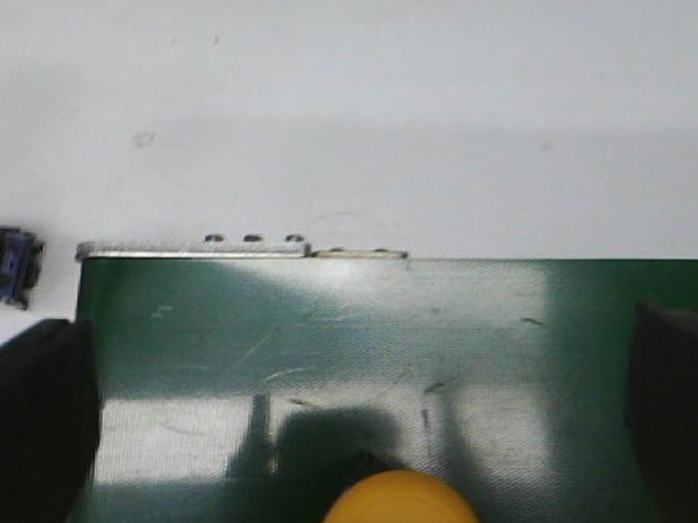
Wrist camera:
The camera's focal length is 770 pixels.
(1) I need to know which is nearer the camera, the point at (394, 381) or the point at (365, 191).
[A] the point at (365, 191)
[B] the point at (394, 381)
Solution: B
(2) Pick the farther one: the point at (679, 160) or the point at (266, 373).
[A] the point at (266, 373)
[B] the point at (679, 160)
Solution: B
(3) How distant is the point at (567, 476) from the point at (394, 381)?
[A] 6 centimeters
[B] 12 centimeters
Solution: A
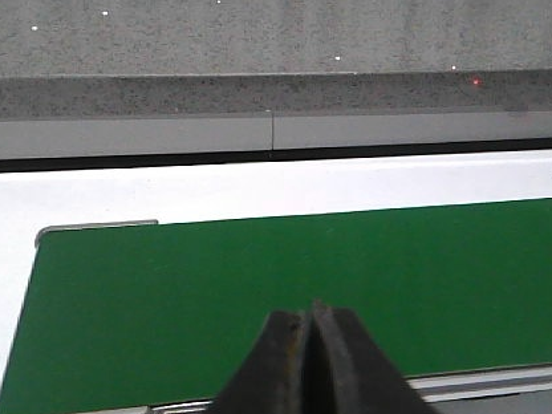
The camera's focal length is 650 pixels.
(4) I need to know which is nearer the camera, the point at (181, 373) or the point at (435, 227).
[A] the point at (181, 373)
[B] the point at (435, 227)
Solution: A
(5) Pick the farther one: the point at (500, 250) or the point at (133, 9).
[A] the point at (500, 250)
[B] the point at (133, 9)
Solution: B
(6) How distant is the point at (181, 373) from the point at (534, 239)?
[A] 13 centimeters
[B] 7 centimeters
[C] 49 centimeters
[D] 26 centimeters
Solution: D
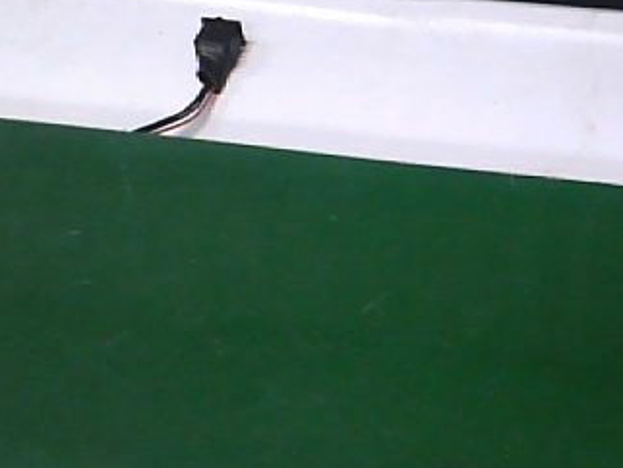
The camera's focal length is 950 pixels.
(7) How distant is the point at (31, 281) from the point at (314, 331)?
[A] 36 centimeters
[B] 10 centimeters
[C] 19 centimeters
[D] 6 centimeters
Solution: B
